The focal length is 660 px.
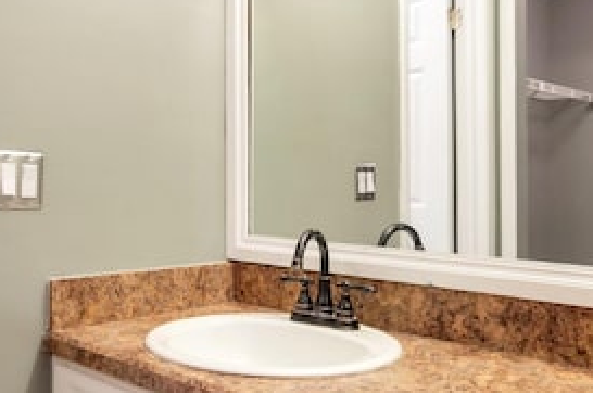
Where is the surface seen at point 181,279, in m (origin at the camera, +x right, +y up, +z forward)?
(-0.28, -0.19, 1.54)

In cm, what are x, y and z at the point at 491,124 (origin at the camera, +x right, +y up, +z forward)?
(37, 14, 130)

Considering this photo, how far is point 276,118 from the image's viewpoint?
5.43 ft

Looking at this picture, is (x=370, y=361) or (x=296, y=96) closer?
(x=370, y=361)

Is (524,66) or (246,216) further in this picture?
(246,216)

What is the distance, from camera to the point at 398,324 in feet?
4.51

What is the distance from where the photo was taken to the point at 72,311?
1.32 meters

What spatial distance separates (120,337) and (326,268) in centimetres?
44

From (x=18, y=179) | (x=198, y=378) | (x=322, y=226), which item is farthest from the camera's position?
(x=322, y=226)

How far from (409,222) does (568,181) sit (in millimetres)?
336

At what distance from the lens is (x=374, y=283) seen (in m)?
1.41

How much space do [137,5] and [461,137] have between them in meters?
0.76

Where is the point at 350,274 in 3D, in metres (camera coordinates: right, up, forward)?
(0.11, -0.16, 1.45)

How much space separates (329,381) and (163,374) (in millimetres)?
254

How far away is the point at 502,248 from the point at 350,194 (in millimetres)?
390

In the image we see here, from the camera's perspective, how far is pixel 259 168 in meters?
1.66

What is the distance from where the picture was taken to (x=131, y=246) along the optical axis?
144cm

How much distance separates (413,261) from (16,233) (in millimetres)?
786

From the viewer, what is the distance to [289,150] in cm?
164

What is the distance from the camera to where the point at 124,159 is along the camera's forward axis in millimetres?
1421

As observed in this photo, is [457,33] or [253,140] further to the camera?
[253,140]

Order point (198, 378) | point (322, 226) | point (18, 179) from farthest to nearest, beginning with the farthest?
point (322, 226) > point (18, 179) > point (198, 378)

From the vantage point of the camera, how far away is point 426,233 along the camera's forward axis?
139 cm
